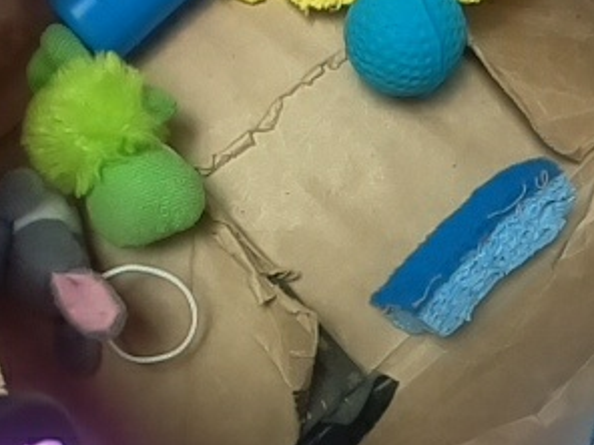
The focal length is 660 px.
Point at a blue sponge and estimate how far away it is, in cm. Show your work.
Position in the image: (512, 217)
Edge pixels: (449, 217), (504, 276)
Span in the image = sqrt((504 - 449)**2 + (276 - 217)**2) = 81 px
Physical span ~ 2.8 cm
Depth = focal length * physical span / span in the image = 660 * 2.8 / 81 = 22.8 cm
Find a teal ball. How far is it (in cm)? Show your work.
Position in the image: (404, 25)
Edge pixels: (346, 35), (466, 35)
Span in the image = 466 - 346 = 120 px
Physical span ~ 3.8 cm
Depth = focal length * physical span / span in the image = 660 * 3.8 / 120 = 20.9 cm
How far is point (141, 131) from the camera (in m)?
0.205
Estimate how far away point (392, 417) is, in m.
0.225
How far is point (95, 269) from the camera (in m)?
0.227
